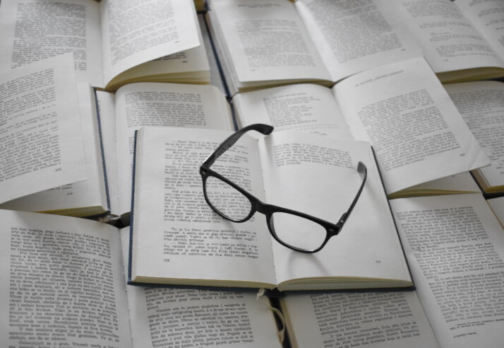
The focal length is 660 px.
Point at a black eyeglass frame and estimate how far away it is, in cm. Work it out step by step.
Pixel: (266, 206)
Edges: (205, 160), (341, 228)
Span in the image = sqrt((341 - 205)^2 + (228 - 160)^2) = 152 px
Real span ≈ 14.5 cm
Depth = focal length * real span / span in the image = 660 * 14.5 / 152 = 63.0 cm
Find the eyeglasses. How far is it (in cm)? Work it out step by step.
Pixel: (276, 216)
Edges: (200, 169), (337, 234)
Span in the image = sqrt((337 - 200)^2 + (234 - 169)^2) = 152 px
Real span ≈ 14.8 cm
Depth = focal length * real span / span in the image = 660 * 14.8 / 152 = 64.3 cm
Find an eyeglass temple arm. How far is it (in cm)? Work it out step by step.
Pixel: (234, 139)
Edges: (202, 163), (268, 124)
Span in the image = sqrt((268 - 202)^2 + (163 - 124)^2) = 77 px
Real span ≈ 7.8 cm
Depth = focal length * real span / span in the image = 660 * 7.8 / 77 = 66.9 cm
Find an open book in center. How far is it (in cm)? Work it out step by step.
Pixel: (249, 244)
Edges: (135, 201), (395, 229)
Span in the image = sqrt((395 - 135)^2 + (229 - 201)^2) = 262 px
Real span ≈ 25.5 cm
Depth = focal length * real span / span in the image = 660 * 25.5 / 262 = 64.2 cm
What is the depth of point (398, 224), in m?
0.682
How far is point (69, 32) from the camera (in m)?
0.791
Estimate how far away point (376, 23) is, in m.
0.852
